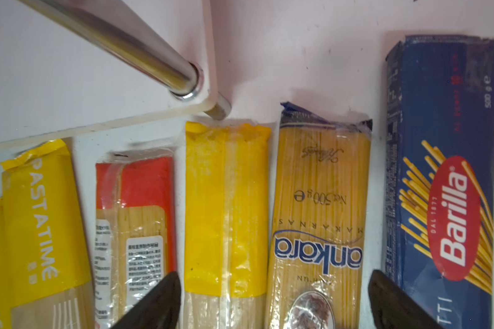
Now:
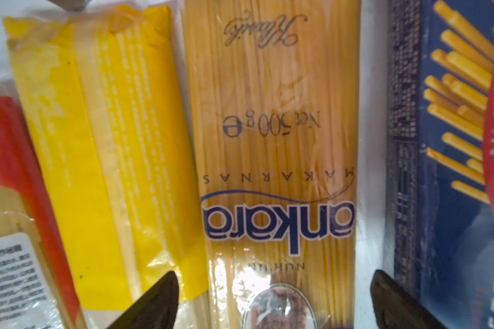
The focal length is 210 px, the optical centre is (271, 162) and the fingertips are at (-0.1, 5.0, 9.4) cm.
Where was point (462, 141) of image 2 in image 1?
[417, 223]
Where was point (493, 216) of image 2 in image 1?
[434, 265]
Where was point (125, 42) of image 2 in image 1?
[250, 145]
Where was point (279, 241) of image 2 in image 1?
[317, 265]
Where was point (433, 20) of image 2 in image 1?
[403, 165]
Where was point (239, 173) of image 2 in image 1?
[299, 221]
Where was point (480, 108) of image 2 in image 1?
[425, 209]
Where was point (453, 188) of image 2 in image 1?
[414, 247]
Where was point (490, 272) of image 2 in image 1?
[435, 298]
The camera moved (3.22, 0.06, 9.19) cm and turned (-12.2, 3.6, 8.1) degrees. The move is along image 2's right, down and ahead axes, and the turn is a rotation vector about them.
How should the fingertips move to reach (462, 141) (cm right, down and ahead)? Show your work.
Match in image 1: (417, 223)
Lens distortion: small
Without the rotation = (417, 223) rotated by (12.2, -3.6, -8.1) degrees = (398, 157)
Parallax in x = 398 - 462 = -64 px
Pixels from centre = 398 - 271 = 127 px
Depth = (focal length · move right - pixels from centre · move ahead) / parallax = (210 · 3.22 - 127 · 9.19) / (-64) = (676.2 - 1167.13) / (-64) = -490.93 / (-64) = 7.7 cm
Right of the camera = (x - centre x) · depth / focal length = (462 - 271) · 7.7 / 210 = 7.0 cm
Down from the camera = (y - centre y) · depth / focal length = (141 - 162) · 7.7 / 210 = -0.8 cm
Offset = (right, down, depth) - fingertips = (7.0, -0.8, 7.7) - (-0.1, 5.0, 9.4) = (7.1, -5.8, -1.7) cm
Between the fingers? no
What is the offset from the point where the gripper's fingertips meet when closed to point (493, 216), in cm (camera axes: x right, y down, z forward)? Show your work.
Match in image 1: (434, 265)
Lens distortion: small
Without the rotation = (434, 265) rotated by (12.2, -3.6, -8.1) degrees = (413, 191)
Parallax in x = 413 - 493 = -80 px
Pixels from centre = 413 - 271 = 142 px
Depth = (focal length · move right - pixels from centre · move ahead) / parallax = (210 · 3.22 - 142 · 9.19) / (-80) = (676.2 - 1304.98) / (-80) = -628.78 / (-80) = 7.9 cm
Right of the camera = (x - centre x) · depth / focal length = (493 - 271) · 7.9 / 210 = 8.4 cm
Down from the camera = (y - centre y) · depth / focal length = (216 - 162) · 7.9 / 210 = 2.0 cm
Offset = (right, down, depth) - fingertips = (8.4, 2.0, 7.9) - (-0.1, 5.0, 9.4) = (8.5, -3.0, -1.5) cm
Between the fingers? no
